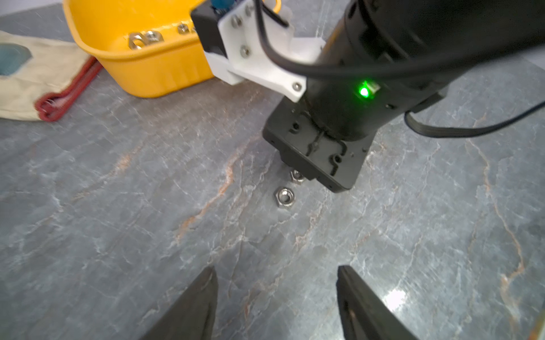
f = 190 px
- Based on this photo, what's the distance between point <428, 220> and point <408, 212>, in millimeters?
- approx. 22 millimeters
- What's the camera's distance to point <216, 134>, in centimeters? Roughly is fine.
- approx. 23 centimeters
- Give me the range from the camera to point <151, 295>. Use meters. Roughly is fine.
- approx. 0.16 meters
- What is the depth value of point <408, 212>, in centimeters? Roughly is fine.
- approx. 21 centimeters
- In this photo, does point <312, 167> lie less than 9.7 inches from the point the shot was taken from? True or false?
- true
